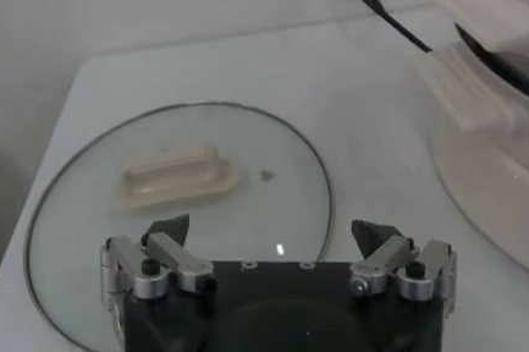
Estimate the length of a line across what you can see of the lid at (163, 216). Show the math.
Actual span ≈ 27.8 cm
Edges: (27, 279), (311, 149)
Apparent span = √((311 - 27)² + (279 - 149)²) = 312 px
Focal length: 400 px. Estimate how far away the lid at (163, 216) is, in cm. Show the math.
Distance from the camera = focal length · actual span / apparent span = 400 · 27.8 / 312 = 35.6 cm
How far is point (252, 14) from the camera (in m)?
0.58
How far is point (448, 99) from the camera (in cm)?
26.1
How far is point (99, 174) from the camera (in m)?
0.41
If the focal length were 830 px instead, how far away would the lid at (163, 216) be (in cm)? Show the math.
Distance from the camera = focal length · actual span / apparent span = 830 · 27.8 / 312 = 74.0 cm
